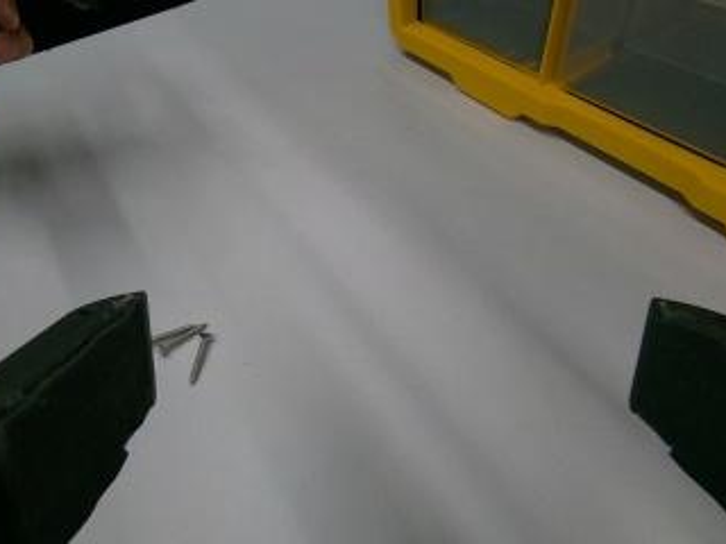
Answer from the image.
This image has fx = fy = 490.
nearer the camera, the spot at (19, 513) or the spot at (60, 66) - the spot at (19, 513)
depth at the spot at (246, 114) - 35.0 cm
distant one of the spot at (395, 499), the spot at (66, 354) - the spot at (395, 499)
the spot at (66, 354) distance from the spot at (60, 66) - 46.9 cm
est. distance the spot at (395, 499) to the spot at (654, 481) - 9.0 cm
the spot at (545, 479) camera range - 17.7 cm
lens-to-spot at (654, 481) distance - 17.4 cm
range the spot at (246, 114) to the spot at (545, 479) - 29.5 cm
